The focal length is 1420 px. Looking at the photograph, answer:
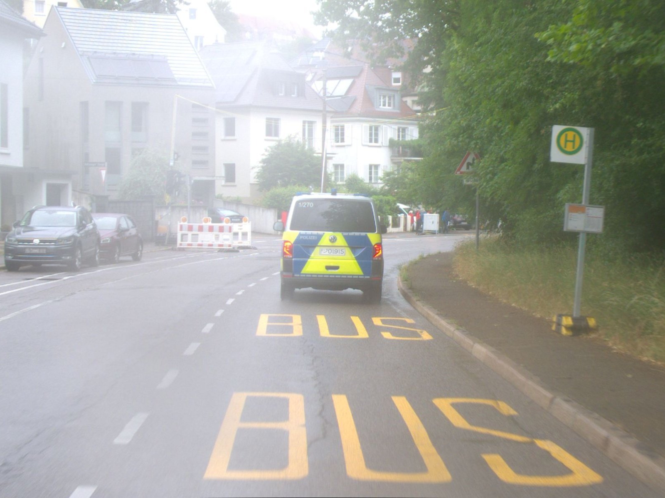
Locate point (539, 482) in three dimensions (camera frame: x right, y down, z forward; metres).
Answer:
(1.25, 1.40, 8.64)

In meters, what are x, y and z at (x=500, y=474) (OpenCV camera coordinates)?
(1.05, 1.41, 8.93)

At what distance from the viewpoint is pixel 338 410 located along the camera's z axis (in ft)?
37.6

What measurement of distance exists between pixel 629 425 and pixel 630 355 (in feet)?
18.9

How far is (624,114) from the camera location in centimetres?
2019

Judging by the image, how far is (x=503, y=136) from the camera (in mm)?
32663

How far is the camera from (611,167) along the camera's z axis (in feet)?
66.1

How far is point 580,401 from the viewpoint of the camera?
37.1 ft

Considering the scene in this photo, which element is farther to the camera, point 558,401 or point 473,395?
point 473,395

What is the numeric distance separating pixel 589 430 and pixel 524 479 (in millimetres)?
1693

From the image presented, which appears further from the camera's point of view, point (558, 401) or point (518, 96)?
point (518, 96)

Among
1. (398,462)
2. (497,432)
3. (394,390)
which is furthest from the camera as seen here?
(394,390)

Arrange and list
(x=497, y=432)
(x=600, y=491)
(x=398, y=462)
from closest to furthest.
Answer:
1. (x=600, y=491)
2. (x=398, y=462)
3. (x=497, y=432)

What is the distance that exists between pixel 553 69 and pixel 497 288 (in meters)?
9.85

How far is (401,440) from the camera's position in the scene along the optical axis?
998 cm

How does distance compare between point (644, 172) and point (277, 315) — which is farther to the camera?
point (277, 315)

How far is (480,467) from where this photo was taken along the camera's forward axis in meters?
9.04

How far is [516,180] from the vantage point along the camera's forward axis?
26.0 meters

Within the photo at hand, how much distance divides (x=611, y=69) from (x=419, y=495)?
9.11 metres

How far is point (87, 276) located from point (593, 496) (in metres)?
25.3

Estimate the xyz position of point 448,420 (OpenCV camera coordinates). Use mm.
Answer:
(917, 1351, 11312)

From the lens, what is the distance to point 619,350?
16.0 m

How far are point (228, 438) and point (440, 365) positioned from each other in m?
5.49
